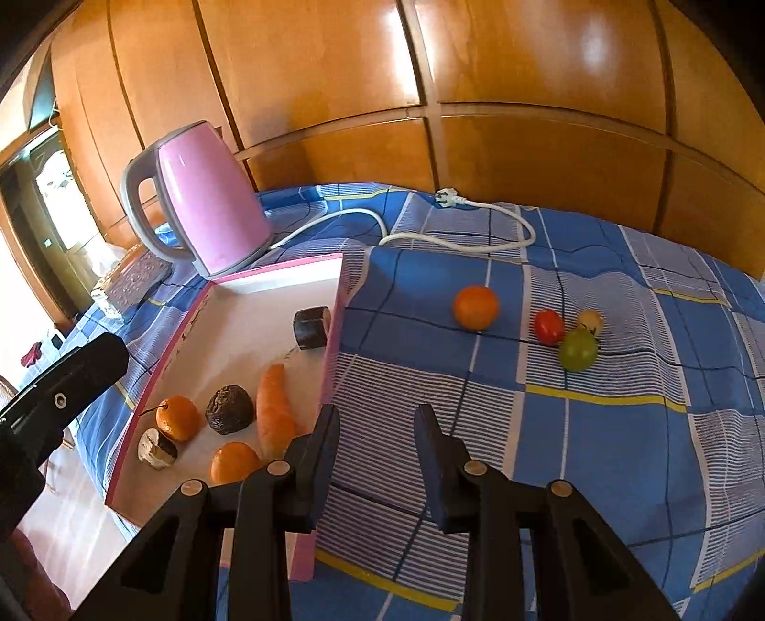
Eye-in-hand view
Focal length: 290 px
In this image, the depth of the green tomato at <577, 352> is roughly 17.8 cm.
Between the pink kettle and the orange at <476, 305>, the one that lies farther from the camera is the pink kettle.
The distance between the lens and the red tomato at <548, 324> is 20.4 cm.
